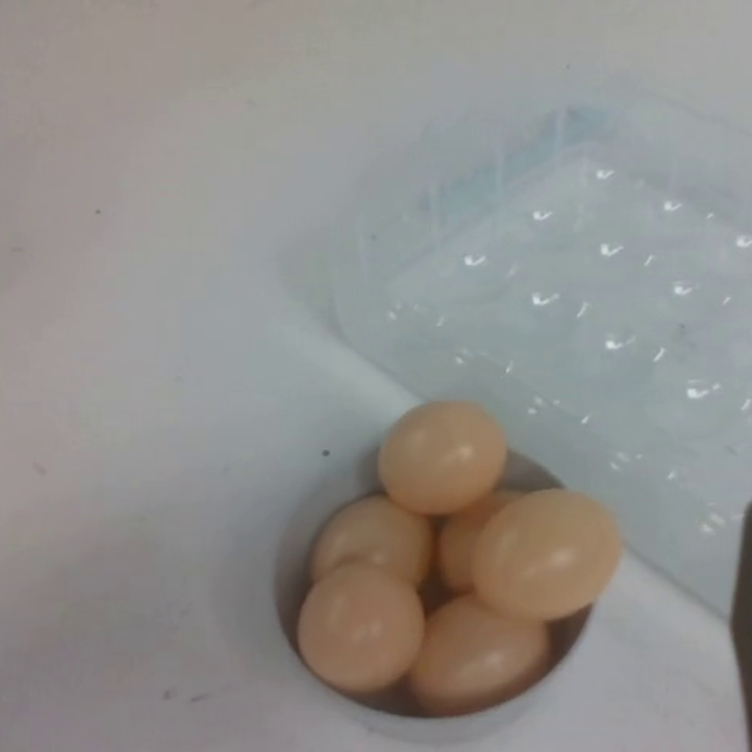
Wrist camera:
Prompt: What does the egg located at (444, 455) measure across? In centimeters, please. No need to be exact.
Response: About 5 cm.

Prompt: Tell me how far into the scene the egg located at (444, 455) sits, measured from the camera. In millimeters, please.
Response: About 342 mm.

